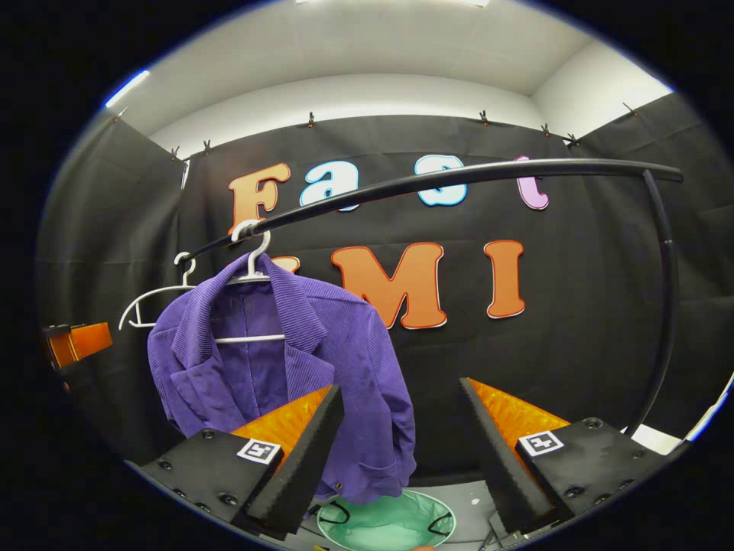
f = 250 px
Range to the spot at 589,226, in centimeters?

72.9

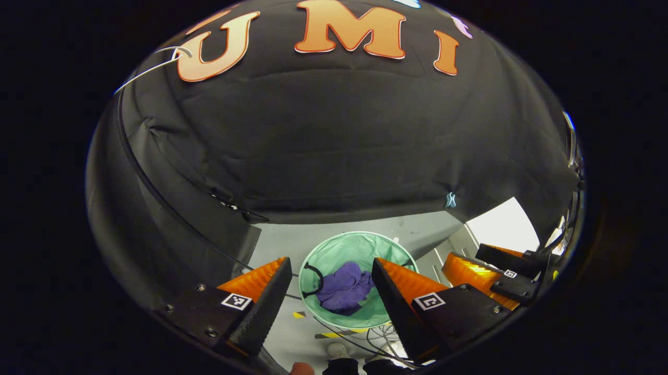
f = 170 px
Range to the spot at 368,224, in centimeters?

104.4

